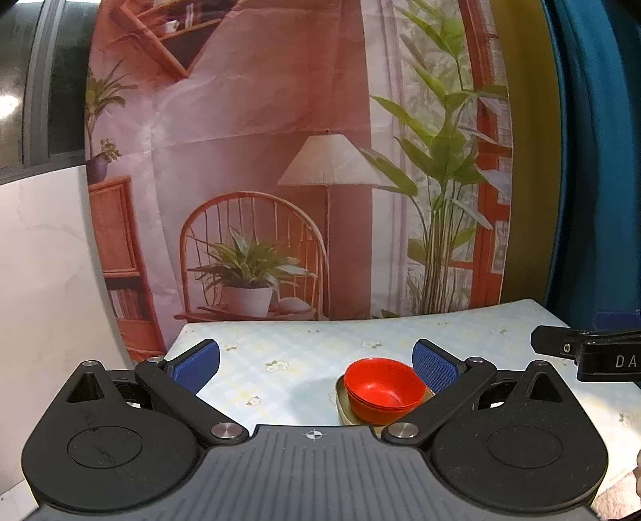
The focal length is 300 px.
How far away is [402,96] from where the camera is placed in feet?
2.000

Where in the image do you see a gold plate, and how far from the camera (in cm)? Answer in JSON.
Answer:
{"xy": [341, 404], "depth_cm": 40.1}

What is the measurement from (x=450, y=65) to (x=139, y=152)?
85.7 cm

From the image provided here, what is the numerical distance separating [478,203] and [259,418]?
69.8 centimetres

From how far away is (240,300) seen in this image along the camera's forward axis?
0.811 meters

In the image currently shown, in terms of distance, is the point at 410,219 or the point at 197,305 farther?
the point at 197,305

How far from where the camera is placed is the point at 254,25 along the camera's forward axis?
55.8 cm

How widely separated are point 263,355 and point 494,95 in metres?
0.854

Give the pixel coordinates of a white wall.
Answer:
[40, 260]

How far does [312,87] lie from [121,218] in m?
0.644

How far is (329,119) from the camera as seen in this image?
641 millimetres

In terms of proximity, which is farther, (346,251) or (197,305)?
(197,305)

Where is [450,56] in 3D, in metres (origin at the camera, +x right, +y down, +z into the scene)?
(0.346, -0.543, 0.557)

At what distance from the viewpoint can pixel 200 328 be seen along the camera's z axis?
0.711 m

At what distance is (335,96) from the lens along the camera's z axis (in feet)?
2.038

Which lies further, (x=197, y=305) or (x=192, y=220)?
(x=197, y=305)

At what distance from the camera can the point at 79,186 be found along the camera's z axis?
782 mm

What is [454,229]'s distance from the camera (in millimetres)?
707

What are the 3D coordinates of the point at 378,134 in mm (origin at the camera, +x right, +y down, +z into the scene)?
(151, -322, 646)
